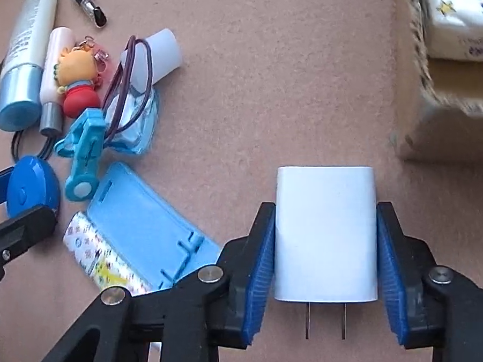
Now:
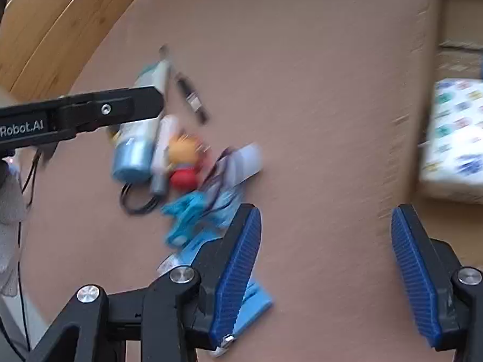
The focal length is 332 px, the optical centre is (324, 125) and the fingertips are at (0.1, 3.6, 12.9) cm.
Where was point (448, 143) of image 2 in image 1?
out of view
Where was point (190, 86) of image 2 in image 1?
out of view
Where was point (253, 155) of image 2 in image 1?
[166, 45]
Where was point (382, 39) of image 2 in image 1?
out of view
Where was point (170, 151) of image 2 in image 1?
[60, 67]
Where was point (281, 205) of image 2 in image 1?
[216, 107]
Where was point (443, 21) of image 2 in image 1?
out of view
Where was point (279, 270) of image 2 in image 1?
[229, 202]
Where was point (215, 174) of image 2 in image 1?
[119, 81]
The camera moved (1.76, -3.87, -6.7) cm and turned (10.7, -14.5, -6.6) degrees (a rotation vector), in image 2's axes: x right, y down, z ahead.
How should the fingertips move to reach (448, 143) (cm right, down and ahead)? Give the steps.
Same point in image 1: out of view, so can't triangulate
Estimated depth ≈ 17.2 cm
Right of the camera ≈ 6.8 cm
Down from the camera ≈ 1.0 cm
Offset = (right, down, depth) − fingertips = (6.8, 1.0, 17.2) − (0.1, 3.6, 12.9) = (6.7, -2.6, 4.3) cm
Would the fingertips close on that exact spot? no
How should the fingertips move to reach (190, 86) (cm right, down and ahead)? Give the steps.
Same point in image 1: out of view, so can't triangulate
Estimated depth ≈ 30.9 cm
Right of the camera ≈ -13.3 cm
Down from the camera ≈ -3.9 cm
Offset = (right, down, depth) − fingertips = (-13.3, -3.9, 30.9) − (0.1, 3.6, 12.9) = (-13.4, -7.5, 18.0) cm
Would the fingertips close on that exact spot? no
